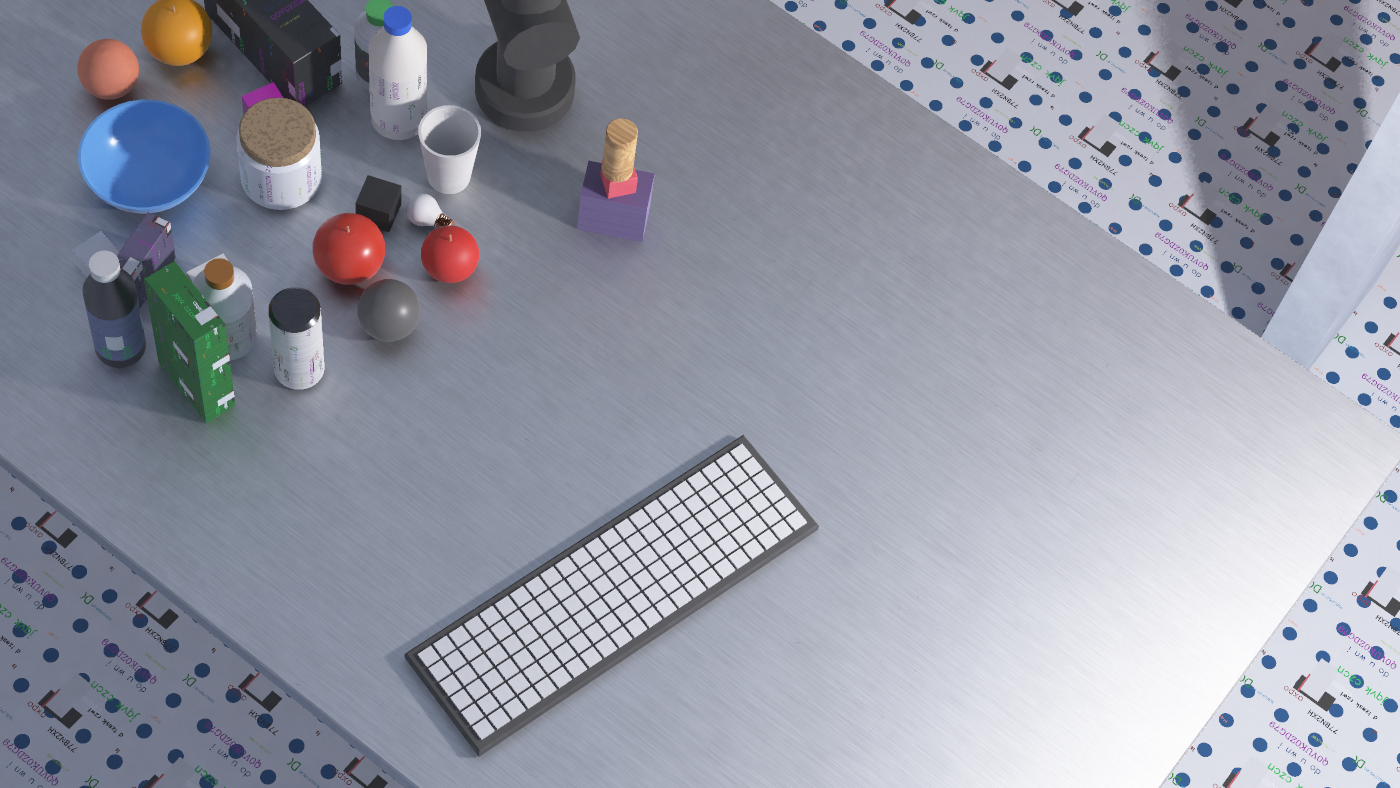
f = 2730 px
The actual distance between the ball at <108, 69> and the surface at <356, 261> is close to 0.36 m.
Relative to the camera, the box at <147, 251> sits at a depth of 2.87 m.
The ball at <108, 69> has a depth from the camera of 2.98 m.
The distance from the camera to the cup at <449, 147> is 3.02 m.
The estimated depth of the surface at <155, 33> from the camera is 3.01 m.
